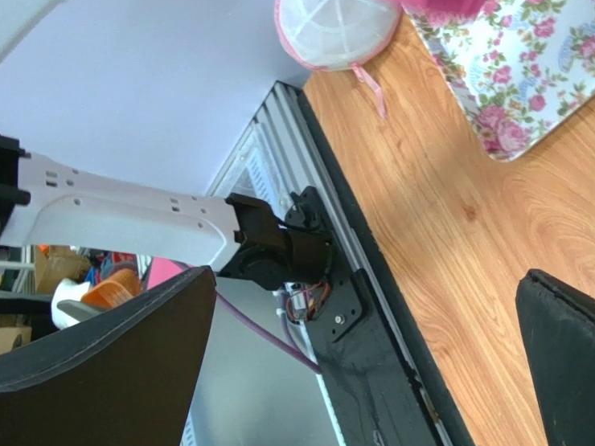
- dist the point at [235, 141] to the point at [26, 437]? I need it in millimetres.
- About 835 mm apart.
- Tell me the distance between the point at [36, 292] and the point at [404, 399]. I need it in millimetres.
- That's roughly 4227 mm.
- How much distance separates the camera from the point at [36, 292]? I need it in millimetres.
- It's 4188 mm away.
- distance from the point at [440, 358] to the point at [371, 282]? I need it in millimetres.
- Somewhere around 124 mm.
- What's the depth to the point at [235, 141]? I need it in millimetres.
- About 891 mm.
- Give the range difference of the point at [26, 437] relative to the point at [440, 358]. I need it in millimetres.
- I'd say -408 mm.
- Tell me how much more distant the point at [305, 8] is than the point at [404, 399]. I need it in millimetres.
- Depth difference is 86 mm.
